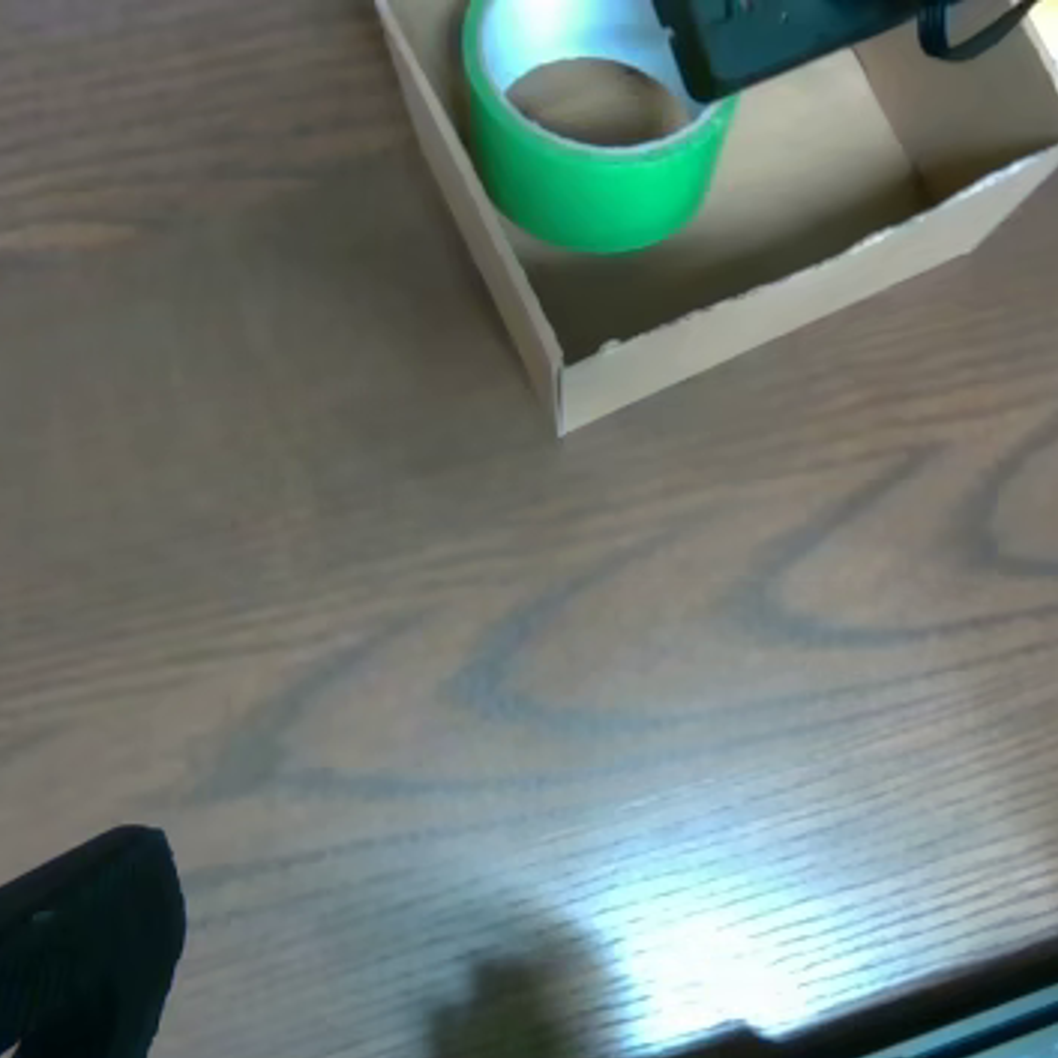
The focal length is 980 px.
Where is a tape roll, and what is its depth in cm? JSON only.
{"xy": [603, 199], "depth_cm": 33.0}
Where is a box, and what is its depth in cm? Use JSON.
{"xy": [891, 151], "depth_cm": 41.2}
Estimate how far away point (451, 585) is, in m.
0.383
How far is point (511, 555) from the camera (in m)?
0.385
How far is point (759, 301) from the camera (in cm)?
32.5
